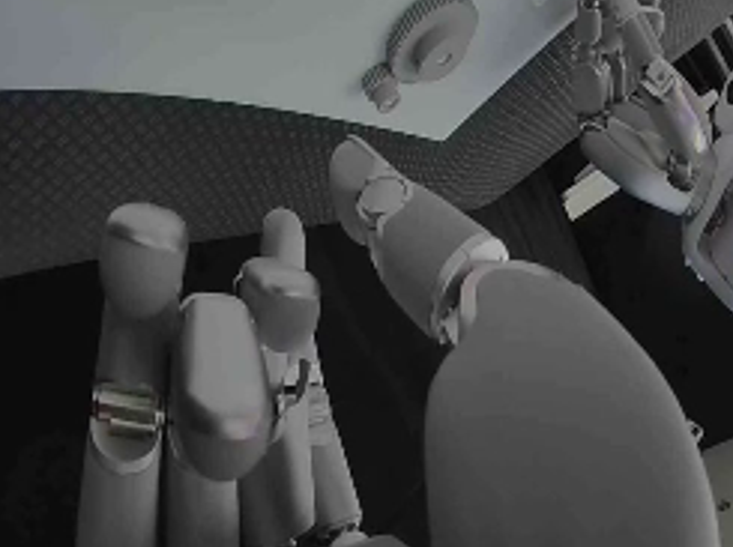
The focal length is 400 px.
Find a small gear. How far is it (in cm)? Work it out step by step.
Pixel: (435, 34)
Endpoints: (395, 75), (469, 1)
Size in pixels = sqrt((469 - 395)^2 + (75 - 1)^2) = 105 px
True size: about 5.6 cm
Depth = focal length * true size / size in pixels = 400 * 5.6 / 105 = 21.3 cm
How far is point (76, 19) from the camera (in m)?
0.11
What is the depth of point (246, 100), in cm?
20.3
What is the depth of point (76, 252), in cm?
21.5
